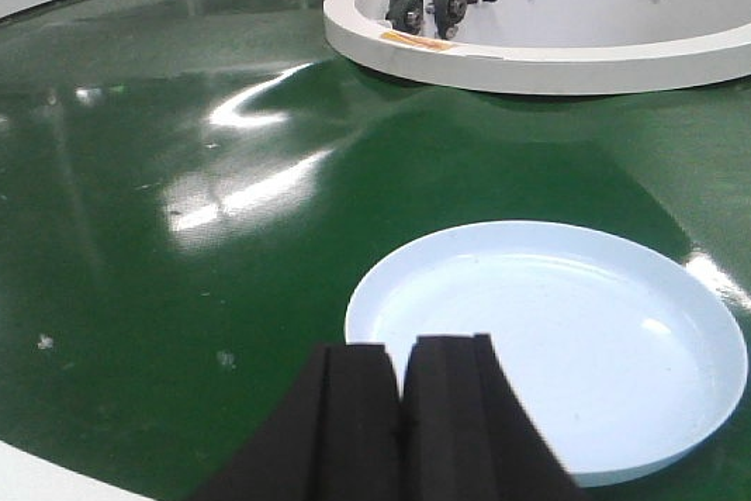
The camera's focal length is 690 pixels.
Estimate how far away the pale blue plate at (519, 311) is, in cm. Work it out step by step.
Physical size ≈ 18.1 cm
Endpoints: (404, 245), (720, 427)
Size in pixels = √((720 − 404)² + (427 − 245)²) = 365 px
Distance = focal length × physical size / size in pixels = 690 × 18.1 / 365 = 34.2 cm
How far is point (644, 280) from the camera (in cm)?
37.4
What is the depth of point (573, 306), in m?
0.368
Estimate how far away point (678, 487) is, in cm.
27.3
